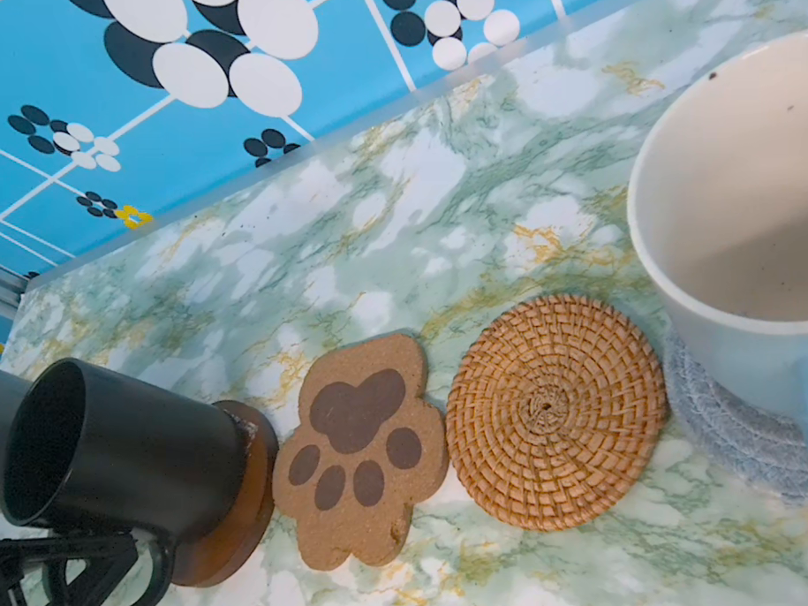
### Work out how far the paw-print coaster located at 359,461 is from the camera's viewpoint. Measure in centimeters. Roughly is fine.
about 32 cm

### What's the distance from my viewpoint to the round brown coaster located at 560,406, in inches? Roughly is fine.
about 11 in

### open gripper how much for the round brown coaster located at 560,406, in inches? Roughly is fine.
about 4 in

